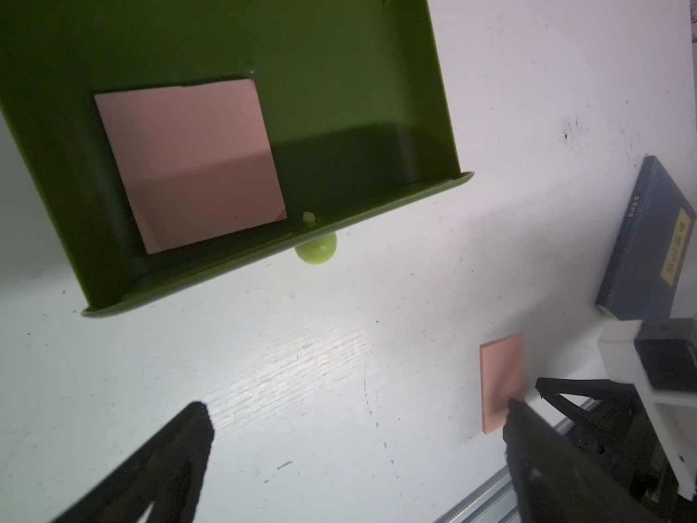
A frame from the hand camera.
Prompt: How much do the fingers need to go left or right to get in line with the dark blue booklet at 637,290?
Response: Close to 12.6 inches right.

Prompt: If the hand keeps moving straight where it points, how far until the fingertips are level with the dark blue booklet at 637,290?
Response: The dark blue booklet at 637,290 is 9.5 inches ahead.

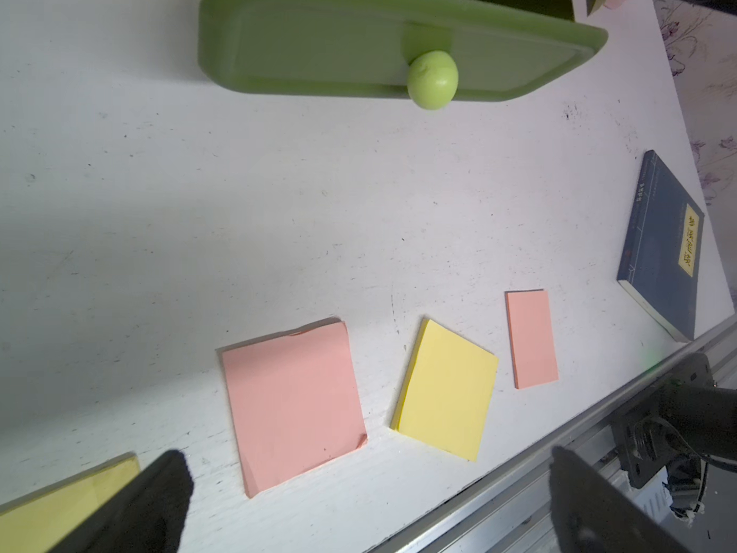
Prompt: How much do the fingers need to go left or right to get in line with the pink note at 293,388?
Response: Close to 2.0 inches left.

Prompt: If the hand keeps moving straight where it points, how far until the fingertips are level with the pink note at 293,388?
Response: The pink note at 293,388 is 3.9 inches ahead.

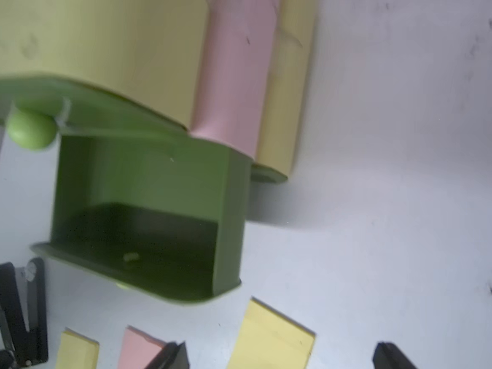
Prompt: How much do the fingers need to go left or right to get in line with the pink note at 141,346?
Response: Close to 6.6 inches left.

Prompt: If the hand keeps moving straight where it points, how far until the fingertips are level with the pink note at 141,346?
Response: The pink note at 141,346 is 6.9 inches ahead.

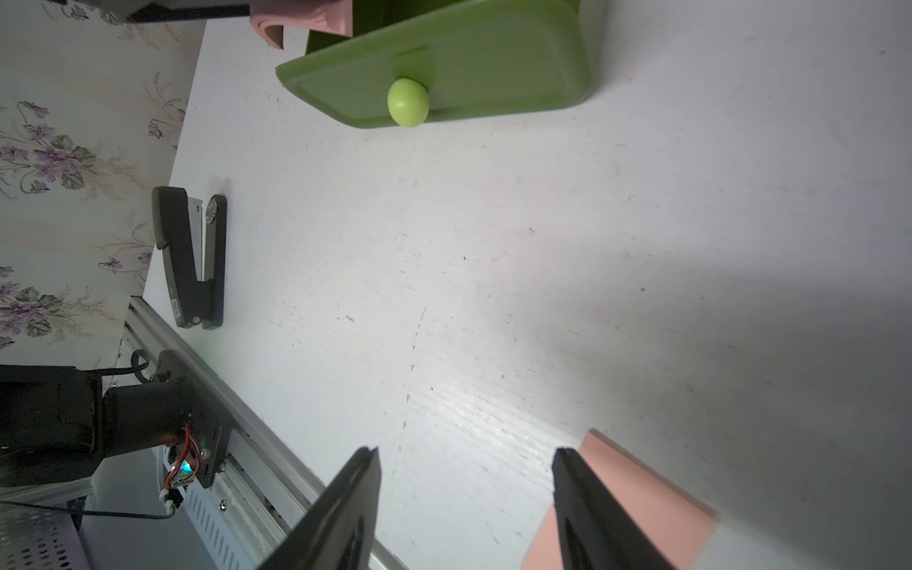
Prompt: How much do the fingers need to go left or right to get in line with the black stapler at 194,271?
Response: Close to 11.3 inches left.

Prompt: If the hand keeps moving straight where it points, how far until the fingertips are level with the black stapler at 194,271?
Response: The black stapler at 194,271 is 9.8 inches ahead.

